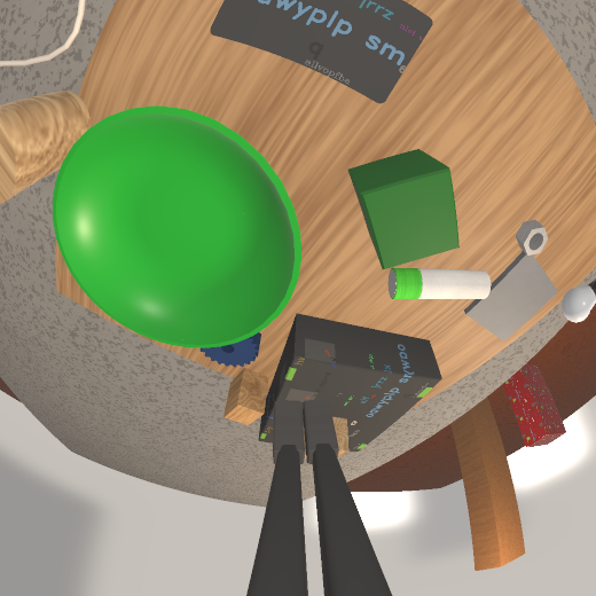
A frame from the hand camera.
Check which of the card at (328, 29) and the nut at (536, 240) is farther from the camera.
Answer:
The nut
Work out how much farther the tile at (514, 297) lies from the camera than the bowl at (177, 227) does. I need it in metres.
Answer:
0.023 metres
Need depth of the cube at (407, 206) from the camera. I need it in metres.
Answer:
0.101 metres
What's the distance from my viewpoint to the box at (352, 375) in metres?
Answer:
0.172 metres
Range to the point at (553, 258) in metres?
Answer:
0.149 metres
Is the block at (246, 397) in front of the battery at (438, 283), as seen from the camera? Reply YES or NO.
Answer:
NO
